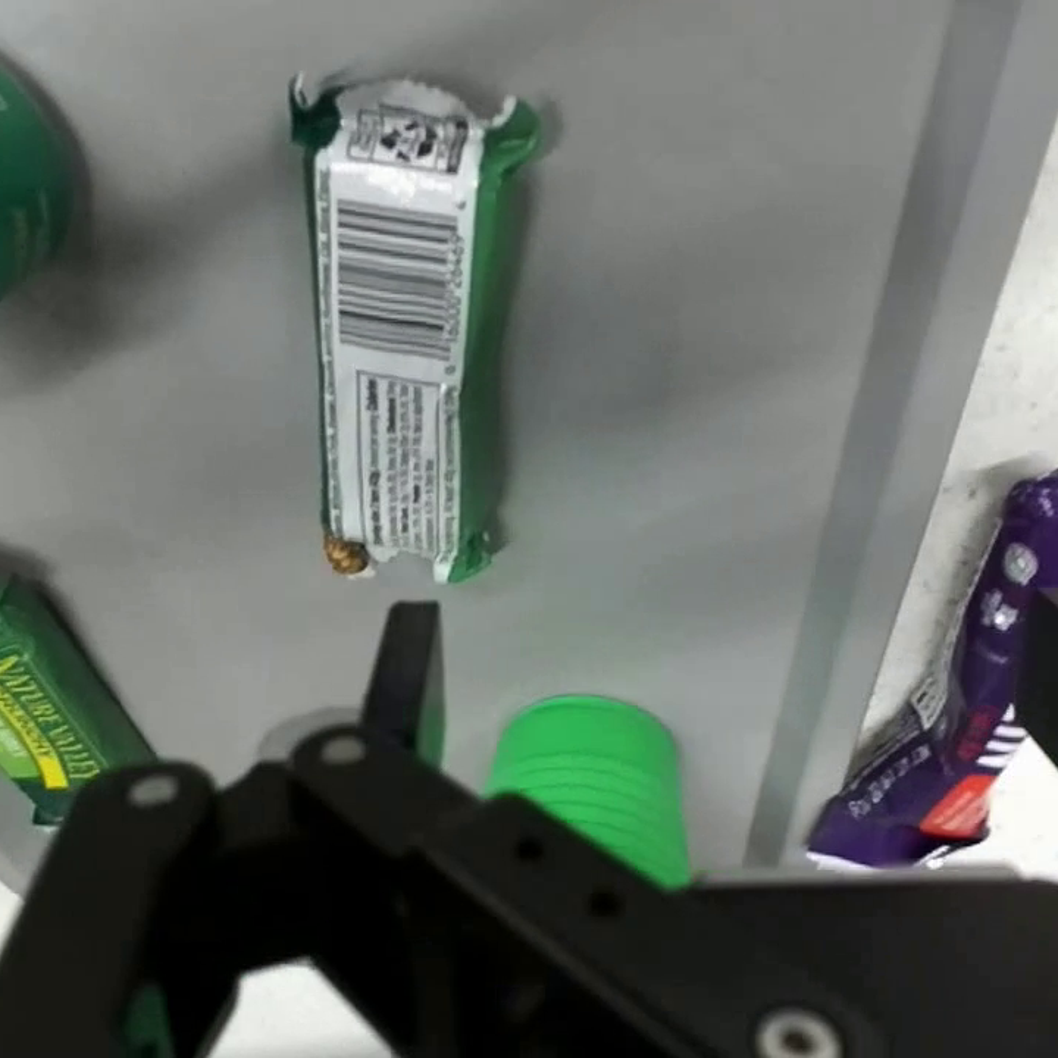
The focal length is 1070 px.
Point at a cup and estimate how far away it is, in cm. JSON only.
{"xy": [609, 781], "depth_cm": 30.2}
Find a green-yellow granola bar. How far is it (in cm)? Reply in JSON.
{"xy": [13, 682], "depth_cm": 32.4}
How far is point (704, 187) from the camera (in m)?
0.226
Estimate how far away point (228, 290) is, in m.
0.257
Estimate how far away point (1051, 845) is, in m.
0.350
